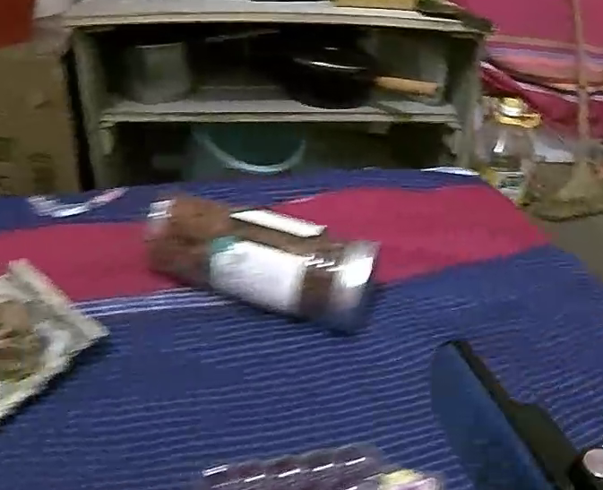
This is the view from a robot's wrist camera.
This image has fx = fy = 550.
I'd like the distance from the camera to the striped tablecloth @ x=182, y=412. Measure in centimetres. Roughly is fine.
29 cm
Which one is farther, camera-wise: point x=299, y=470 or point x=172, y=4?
Point x=172, y=4
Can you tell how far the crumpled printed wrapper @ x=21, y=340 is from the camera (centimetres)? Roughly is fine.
28 cm
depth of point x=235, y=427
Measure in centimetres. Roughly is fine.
29 cm
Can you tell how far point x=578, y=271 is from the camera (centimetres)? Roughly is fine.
40 cm
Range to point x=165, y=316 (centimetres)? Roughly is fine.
35 cm
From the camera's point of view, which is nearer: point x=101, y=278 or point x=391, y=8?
Point x=101, y=278
